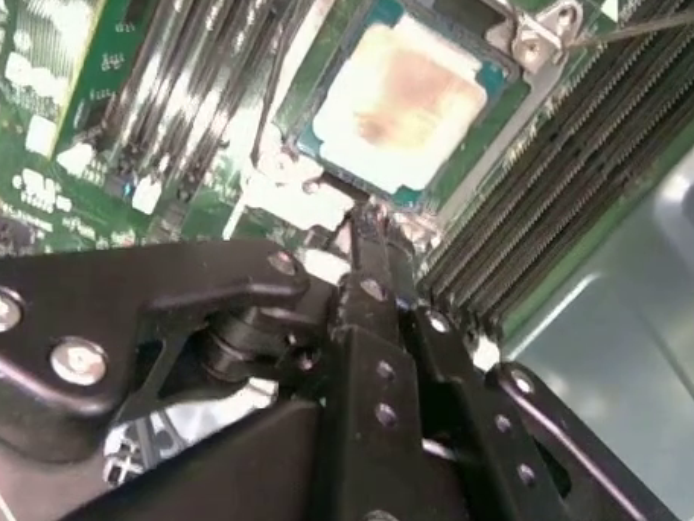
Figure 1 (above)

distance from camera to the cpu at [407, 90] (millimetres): 181
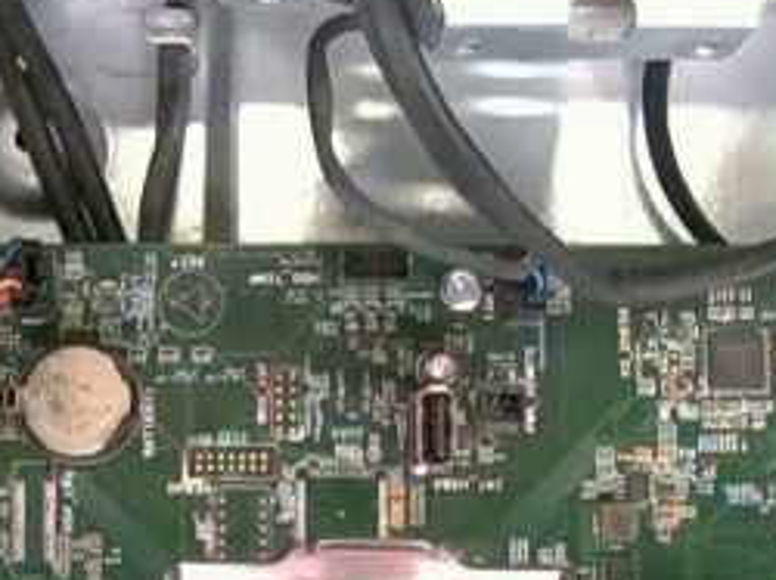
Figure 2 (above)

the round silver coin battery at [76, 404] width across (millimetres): 22
